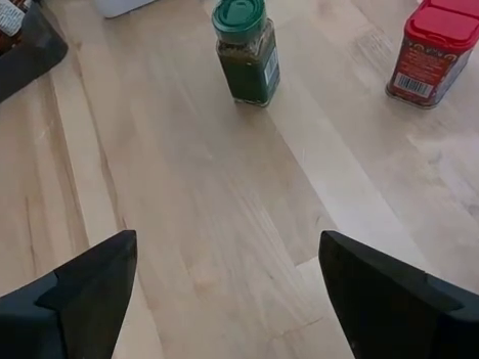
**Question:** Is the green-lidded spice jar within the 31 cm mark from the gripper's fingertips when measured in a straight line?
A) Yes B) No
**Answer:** A)

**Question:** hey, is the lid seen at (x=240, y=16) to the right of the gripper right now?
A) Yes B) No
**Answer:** A)

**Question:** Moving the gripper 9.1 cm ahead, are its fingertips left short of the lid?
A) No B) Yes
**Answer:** B)

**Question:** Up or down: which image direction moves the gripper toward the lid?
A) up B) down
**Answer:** A)

